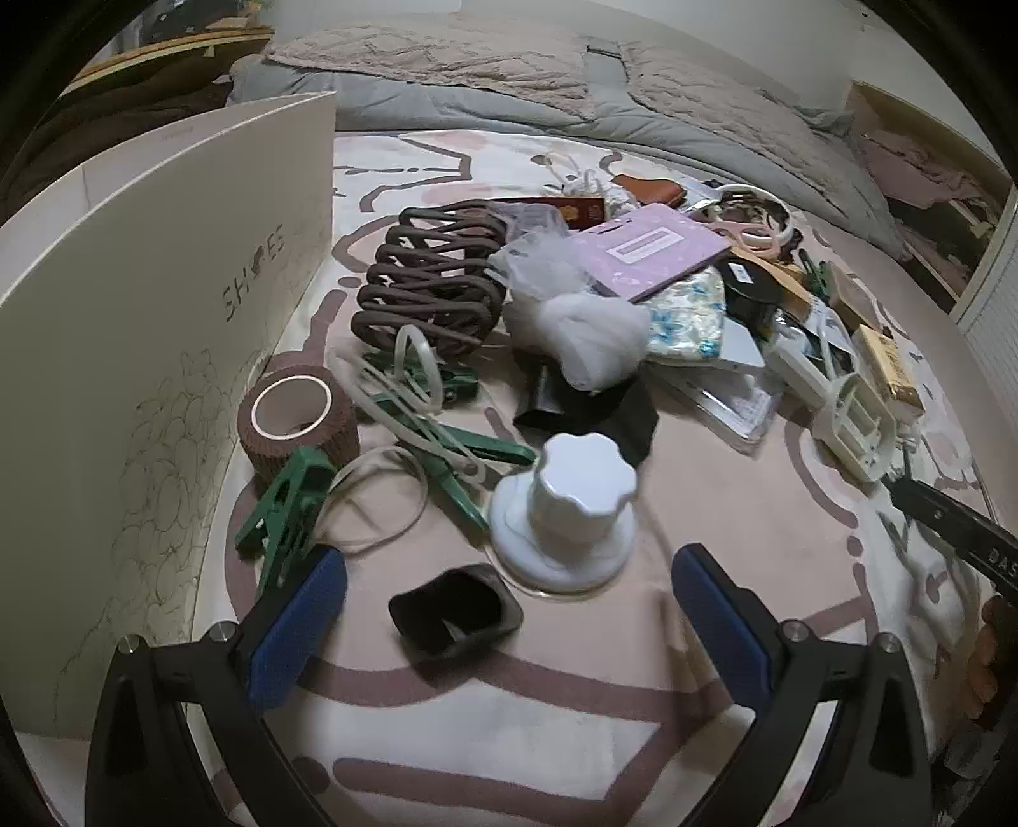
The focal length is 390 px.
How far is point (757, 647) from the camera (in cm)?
6.1
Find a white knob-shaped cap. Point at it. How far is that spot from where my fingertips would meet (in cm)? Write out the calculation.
Where the fingertips would meet: pixel (504, 539), depth ≈ 13.1 cm
White knob-shaped cap: pixel (581, 489), depth ≈ 10.5 cm
Forward = object depth - fingertip depth = 10.5 - 13.1 = -2.6 cm
Right of the fingertips ≈ 2.1 cm
Down from the fingertips ≈ -2.1 cm
Distance = sqrt(forward^2 + right^2 + down^2) = sqrt((-2.6)^2 + 2.1^2 + (-2.1)^2) = 3.9 cm
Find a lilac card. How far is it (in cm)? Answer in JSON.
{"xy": [641, 250], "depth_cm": 19.3}
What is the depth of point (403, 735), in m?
0.085
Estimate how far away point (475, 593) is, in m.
0.094
